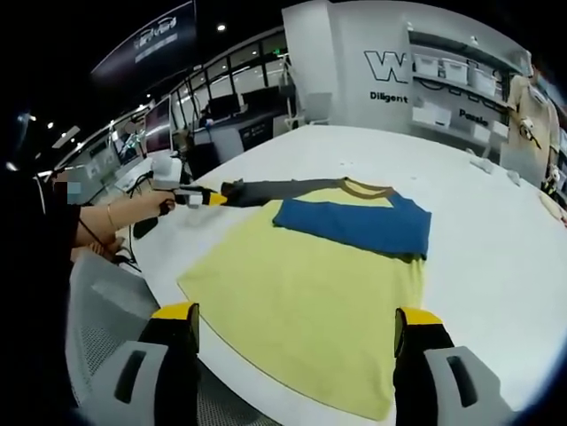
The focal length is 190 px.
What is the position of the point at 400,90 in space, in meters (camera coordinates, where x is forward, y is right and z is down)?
(1.705, 1.384, -1.717)

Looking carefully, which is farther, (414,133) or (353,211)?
(414,133)

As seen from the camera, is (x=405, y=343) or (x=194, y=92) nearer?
(x=405, y=343)

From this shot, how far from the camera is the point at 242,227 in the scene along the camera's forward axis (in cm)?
37.5

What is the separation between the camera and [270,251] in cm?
31.5

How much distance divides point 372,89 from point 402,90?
16.67 inches

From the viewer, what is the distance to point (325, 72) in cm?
182.7

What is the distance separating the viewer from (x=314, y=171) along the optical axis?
538 millimetres

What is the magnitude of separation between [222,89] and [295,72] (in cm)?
261.5

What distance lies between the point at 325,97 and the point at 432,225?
216.8 centimetres

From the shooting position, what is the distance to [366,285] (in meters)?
0.239

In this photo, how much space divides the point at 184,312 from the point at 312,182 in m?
0.440

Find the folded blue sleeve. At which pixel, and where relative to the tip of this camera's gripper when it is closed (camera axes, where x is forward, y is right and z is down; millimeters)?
[354,224], offset (205, 101, -52)

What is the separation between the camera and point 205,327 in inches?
8.55

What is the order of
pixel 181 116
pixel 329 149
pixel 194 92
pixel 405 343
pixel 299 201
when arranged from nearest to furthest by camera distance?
pixel 405 343 → pixel 299 201 → pixel 329 149 → pixel 194 92 → pixel 181 116

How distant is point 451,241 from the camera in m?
0.263

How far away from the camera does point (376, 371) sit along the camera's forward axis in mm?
145

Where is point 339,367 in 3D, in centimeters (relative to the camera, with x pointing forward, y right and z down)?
(15.9, 5.1, 16.3)
